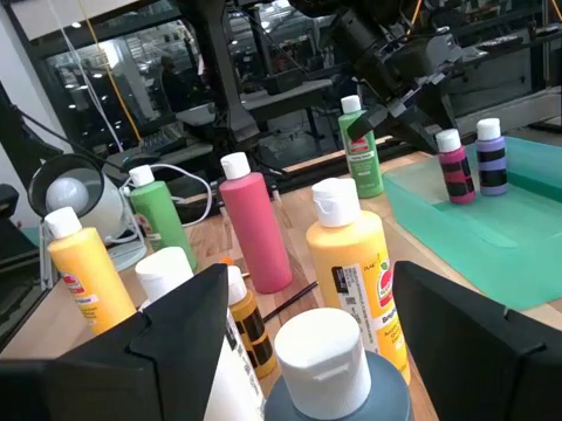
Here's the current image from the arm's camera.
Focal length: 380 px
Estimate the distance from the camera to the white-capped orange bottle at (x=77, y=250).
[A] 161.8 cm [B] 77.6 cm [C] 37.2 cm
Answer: C
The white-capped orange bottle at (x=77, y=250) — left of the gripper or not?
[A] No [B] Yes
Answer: B
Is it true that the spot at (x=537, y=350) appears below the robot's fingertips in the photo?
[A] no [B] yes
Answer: B
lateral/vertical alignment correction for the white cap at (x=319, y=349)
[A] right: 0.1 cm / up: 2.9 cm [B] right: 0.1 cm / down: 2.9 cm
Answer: B
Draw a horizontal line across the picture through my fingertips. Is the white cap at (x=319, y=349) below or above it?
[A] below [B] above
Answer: A
